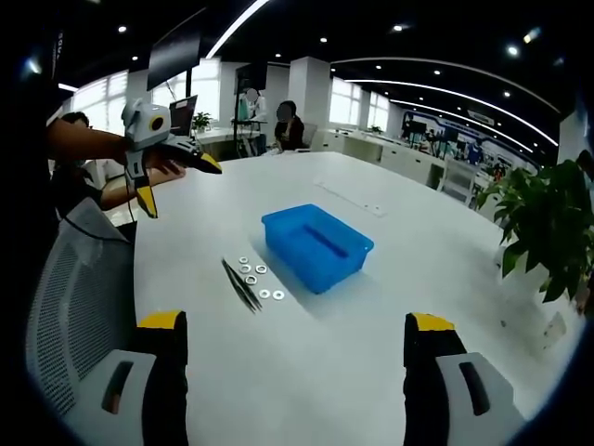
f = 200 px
So how far away from us is the surface at (293, 281) in this picture? Measure in inches.
About 11.6 in.
Please report the distance between the lens and the surface at (385, 101). Measure in inches.
About 201.8 in.
How far would I have to move to get from the surface at (385, 101) to the surface at (413, 87) in a straight line? Measure in inches.
About 57.9 in.
Would the surface at (413, 87) be farther from the viewpoint than the surface at (171, 216)?
Yes.
For the surface at (354, 90) and the surface at (320, 357), whose distance to the camera is larger?
The surface at (354, 90).
What's the distance to the surface at (450, 210) from the camera position? Measure in inches.
About 24.6 in.
Roughly how far is the surface at (354, 90) from the surface at (450, 210) in the actual scene? Measure in inches.
About 233.2 in.
Between the surface at (171, 216) and the surface at (320, 357), what's the distance? Measure in inches.
About 18.0 in.
